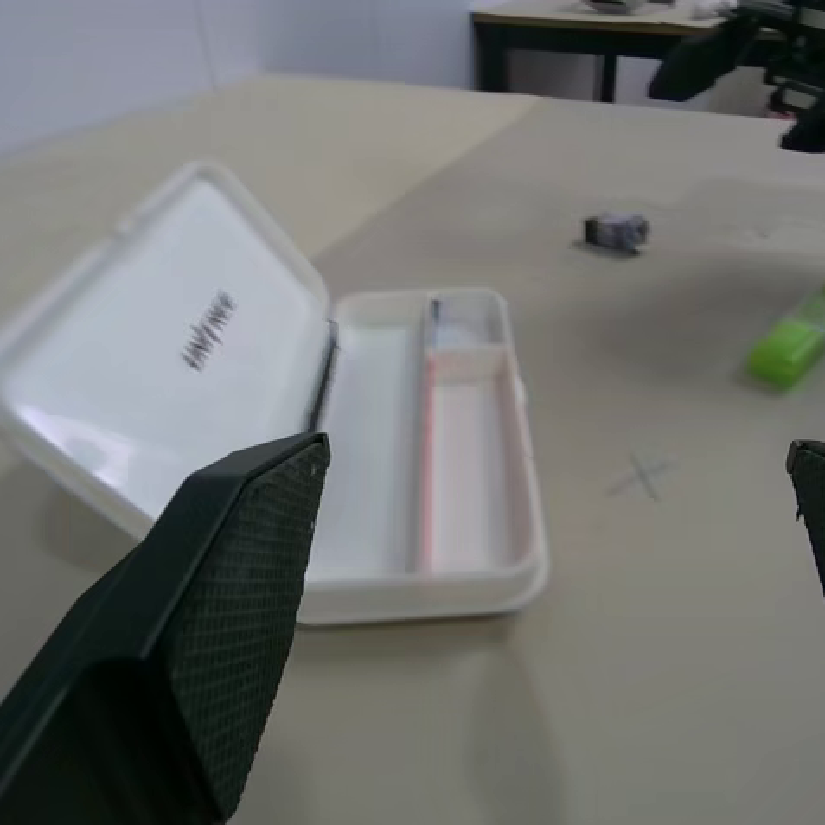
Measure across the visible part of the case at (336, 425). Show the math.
True span ~ 15.1 cm
Endpoints: (58, 282), (543, 532)
Span in pixels = sqrt((543 - 58)**2 + (532 - 282)**2) = 546 px
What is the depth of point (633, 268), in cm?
37.6
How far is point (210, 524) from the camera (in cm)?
6.8
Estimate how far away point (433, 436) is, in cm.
25.3
